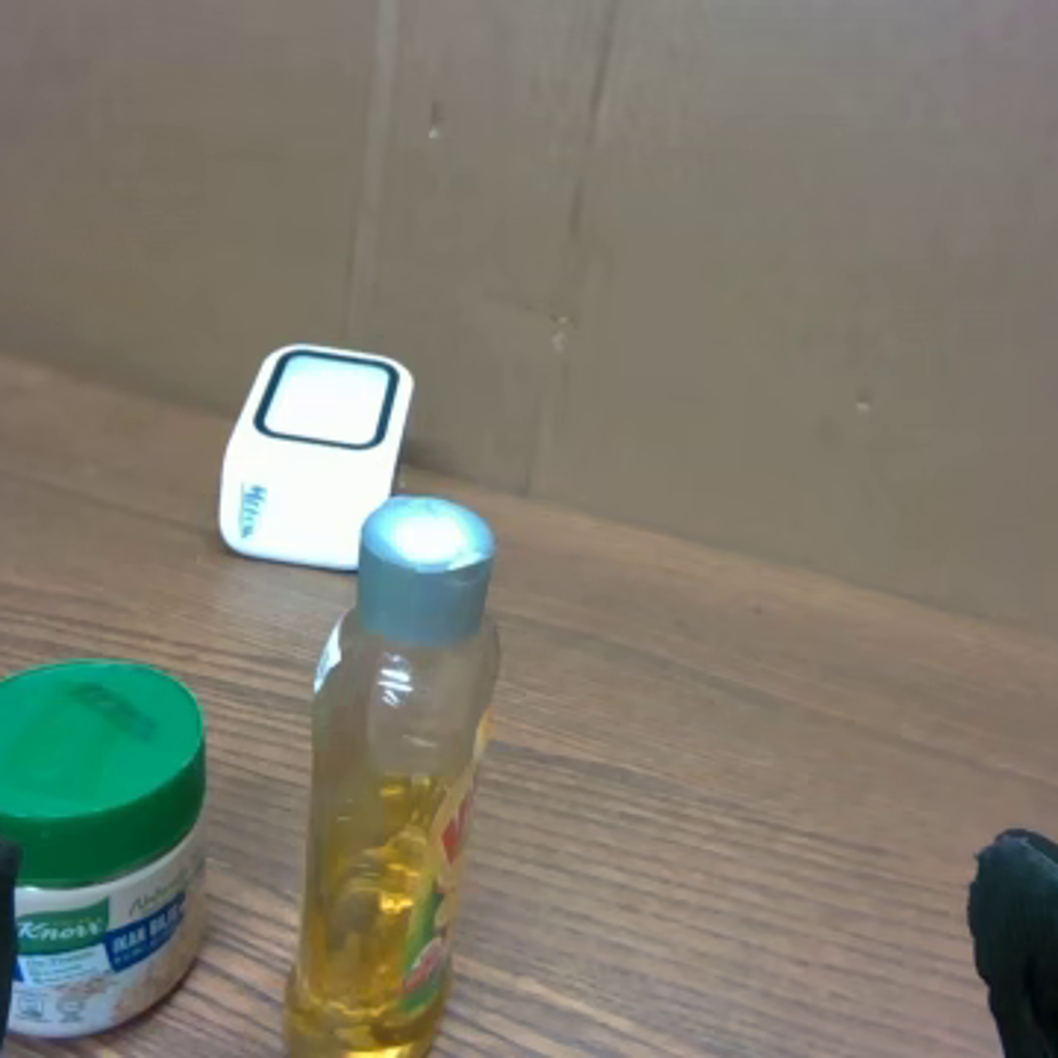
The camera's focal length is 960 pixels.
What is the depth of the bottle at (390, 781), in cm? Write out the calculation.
True span ≈ 3.8 cm
Edges: (316, 770), (470, 794)
Span in pixels = √((470 − 316)² + (794 − 770)²) = 156 px
Depth = focal length × true span ÷ span in pixels = 960 × 3.8 ÷ 156 = 23.4 cm
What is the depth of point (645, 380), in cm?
61.1
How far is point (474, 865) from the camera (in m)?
0.344
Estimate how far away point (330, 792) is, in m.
0.231
